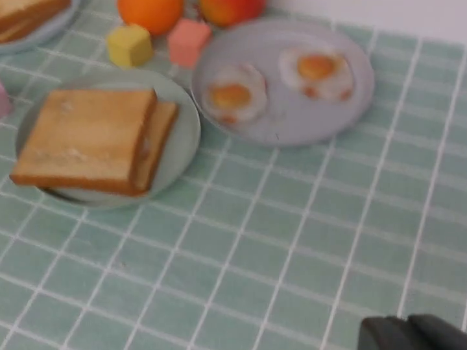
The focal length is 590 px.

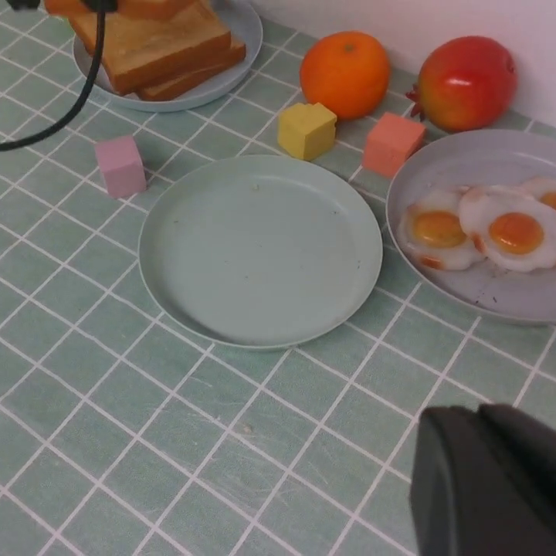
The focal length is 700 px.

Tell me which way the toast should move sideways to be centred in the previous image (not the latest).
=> Right
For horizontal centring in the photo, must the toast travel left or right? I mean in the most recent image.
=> Right
